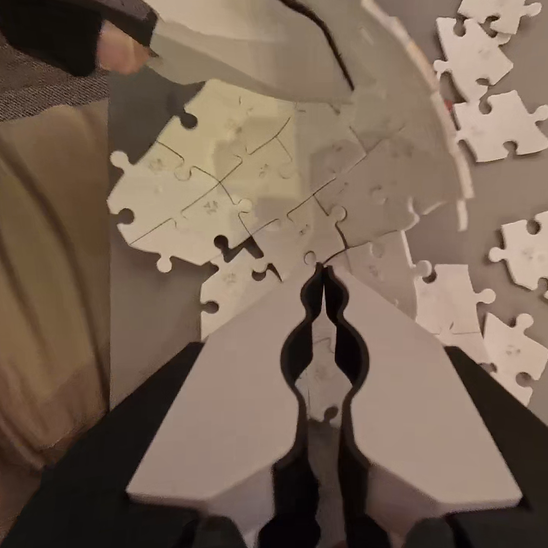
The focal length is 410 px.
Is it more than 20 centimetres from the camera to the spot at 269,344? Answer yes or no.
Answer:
no
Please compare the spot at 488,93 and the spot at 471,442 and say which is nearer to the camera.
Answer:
The spot at 471,442, it seems.
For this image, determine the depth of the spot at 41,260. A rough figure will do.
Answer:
Estimated at 26 centimetres.
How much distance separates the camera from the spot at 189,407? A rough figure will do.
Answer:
Roughly 8 centimetres.
